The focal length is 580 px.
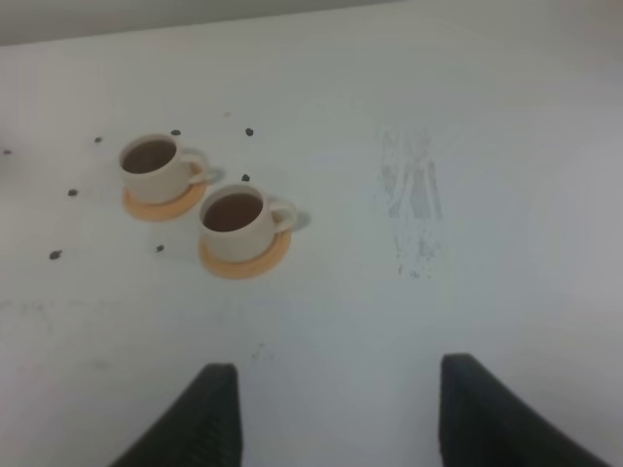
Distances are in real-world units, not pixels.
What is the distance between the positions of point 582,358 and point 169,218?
1.078 feet

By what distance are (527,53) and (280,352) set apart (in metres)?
0.397

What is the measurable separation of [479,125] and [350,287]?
206mm

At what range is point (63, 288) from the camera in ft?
1.517

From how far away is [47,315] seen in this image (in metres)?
0.447

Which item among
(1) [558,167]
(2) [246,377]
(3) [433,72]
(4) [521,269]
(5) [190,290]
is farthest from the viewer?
(3) [433,72]

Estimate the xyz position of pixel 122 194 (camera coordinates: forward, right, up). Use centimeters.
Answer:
(52.5, -16.7, 3.9)

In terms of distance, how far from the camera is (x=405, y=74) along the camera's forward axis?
588 mm

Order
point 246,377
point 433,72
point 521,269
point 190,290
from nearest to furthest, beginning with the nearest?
point 246,377 → point 521,269 → point 190,290 → point 433,72

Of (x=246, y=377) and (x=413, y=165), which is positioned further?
(x=413, y=165)

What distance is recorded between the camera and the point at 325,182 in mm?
502

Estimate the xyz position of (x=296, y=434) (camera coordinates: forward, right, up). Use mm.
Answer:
(361, -8, -121)

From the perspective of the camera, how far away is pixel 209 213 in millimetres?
449

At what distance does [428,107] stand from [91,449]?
1.306 feet

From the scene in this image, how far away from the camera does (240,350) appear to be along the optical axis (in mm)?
405

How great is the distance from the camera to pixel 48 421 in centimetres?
38.9

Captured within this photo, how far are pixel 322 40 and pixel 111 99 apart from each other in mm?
236

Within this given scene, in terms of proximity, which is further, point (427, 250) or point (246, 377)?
point (427, 250)

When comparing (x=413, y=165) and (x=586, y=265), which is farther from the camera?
(x=413, y=165)

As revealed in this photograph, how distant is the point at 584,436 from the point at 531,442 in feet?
0.978

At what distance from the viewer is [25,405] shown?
39.9 cm

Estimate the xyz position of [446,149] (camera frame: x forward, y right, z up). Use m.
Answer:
(0.510, 0.119, 0.077)

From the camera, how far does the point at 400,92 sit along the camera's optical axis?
0.570 metres
